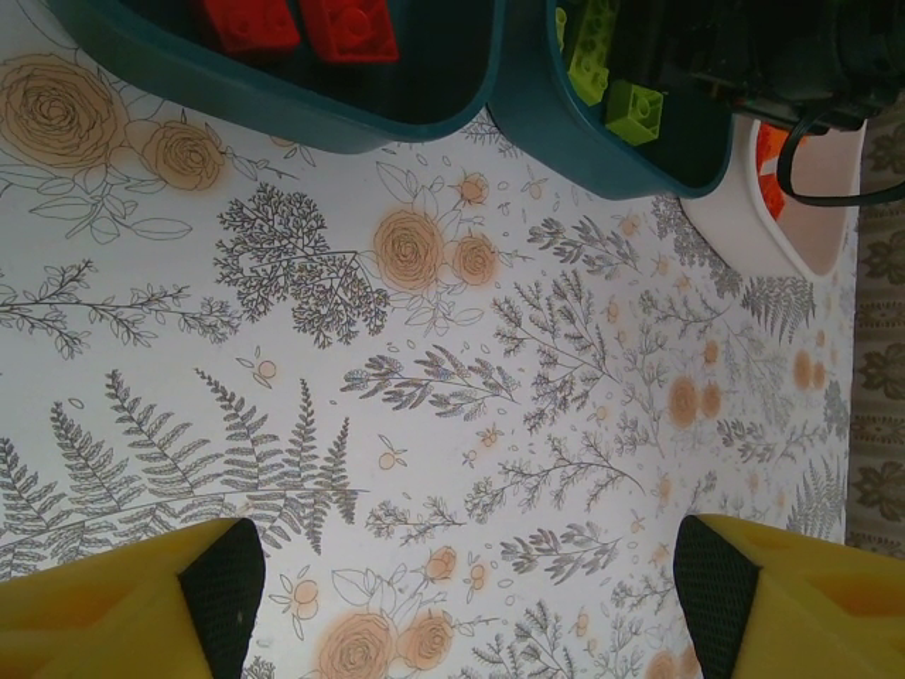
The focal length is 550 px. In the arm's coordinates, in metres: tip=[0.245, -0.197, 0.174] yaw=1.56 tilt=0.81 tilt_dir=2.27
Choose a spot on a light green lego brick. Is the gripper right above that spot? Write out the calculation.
Light green lego brick: at (632, 106)
Where the gripper would land: (216, 442)
Offset right in the image ≈ 0.234 m
Offset up in the image ≈ 0.189 m
Image right, in the arm's axes = (cos(yaw), sin(yaw)) = (cos(1.56), sin(1.56)) = (0.011, 1.000)
Image up, in the arm's axes = (-sin(yaw), cos(yaw)) = (-1.000, 0.011)
Move = offset right × image right + offset up × image up = 0.234 × (0.011, 1.000) + 0.189 × (-1.000, 0.011) = (-0.186, 0.236) m
Goal = tip + move = (0.245, -0.197) + (-0.186, 0.236) = (0.059, 0.039) m
Length of the move = √((-0.186)² + 0.236²) = 0.300 m
Lined up (within 0.02 m)? 0.300 ≥ 0.02, so no
